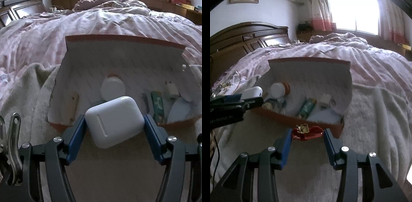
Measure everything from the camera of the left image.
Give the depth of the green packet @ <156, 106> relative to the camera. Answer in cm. 21.3
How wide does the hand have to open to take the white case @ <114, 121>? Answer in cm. 5.3
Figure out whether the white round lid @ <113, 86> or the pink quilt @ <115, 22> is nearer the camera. white round lid
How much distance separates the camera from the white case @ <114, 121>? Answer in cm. 10.5
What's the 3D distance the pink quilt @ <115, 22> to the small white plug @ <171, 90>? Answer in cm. 36.5
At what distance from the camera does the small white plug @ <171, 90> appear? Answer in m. 0.223
